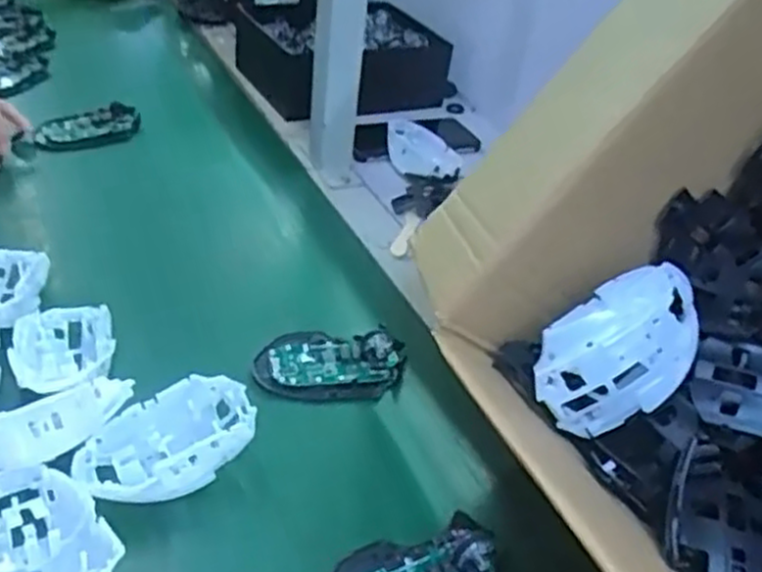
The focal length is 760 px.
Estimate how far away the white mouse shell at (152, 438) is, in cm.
49.7
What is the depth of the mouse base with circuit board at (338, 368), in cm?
59.2
